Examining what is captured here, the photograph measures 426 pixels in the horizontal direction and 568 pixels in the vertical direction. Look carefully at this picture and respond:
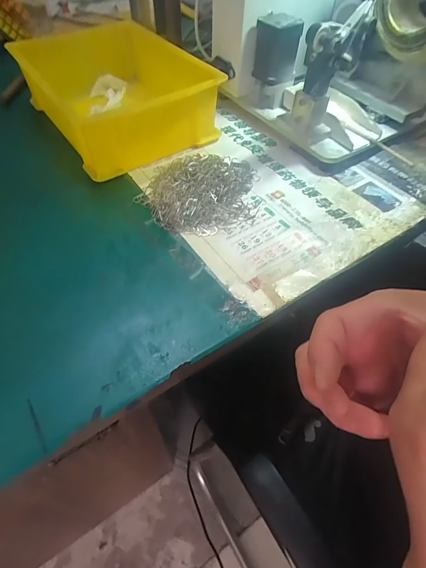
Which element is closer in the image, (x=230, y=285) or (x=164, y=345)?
(x=164, y=345)

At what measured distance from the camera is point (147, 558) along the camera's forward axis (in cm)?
75.5

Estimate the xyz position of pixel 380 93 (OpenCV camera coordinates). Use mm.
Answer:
(210, -238, 421)

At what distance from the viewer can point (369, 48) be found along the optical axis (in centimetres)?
41.0

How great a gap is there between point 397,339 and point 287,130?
0.30 meters

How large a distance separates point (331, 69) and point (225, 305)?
26.0 cm

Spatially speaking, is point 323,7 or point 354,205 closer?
point 354,205

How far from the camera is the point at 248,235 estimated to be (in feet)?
1.07

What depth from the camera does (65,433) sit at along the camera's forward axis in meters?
0.22

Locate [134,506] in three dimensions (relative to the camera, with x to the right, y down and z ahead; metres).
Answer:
(-0.188, 0.533, 0.809)

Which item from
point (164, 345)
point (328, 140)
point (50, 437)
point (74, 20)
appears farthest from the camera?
point (74, 20)

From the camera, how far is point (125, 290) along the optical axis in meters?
0.29

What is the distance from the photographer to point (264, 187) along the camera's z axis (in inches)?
14.68

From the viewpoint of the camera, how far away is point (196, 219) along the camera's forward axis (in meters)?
0.33

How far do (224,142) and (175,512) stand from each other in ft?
2.70

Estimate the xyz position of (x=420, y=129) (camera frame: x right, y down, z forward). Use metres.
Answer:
(0.270, -0.201, 0.438)

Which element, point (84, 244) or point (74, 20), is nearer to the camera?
point (84, 244)

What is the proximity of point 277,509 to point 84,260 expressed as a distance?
296mm

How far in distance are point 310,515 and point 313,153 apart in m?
0.37

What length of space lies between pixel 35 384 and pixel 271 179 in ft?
1.01

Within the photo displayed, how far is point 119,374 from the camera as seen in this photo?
24.2 cm

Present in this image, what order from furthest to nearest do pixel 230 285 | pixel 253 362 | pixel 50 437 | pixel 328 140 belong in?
pixel 253 362 > pixel 328 140 > pixel 230 285 > pixel 50 437

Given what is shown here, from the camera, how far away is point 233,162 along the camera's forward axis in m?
0.39
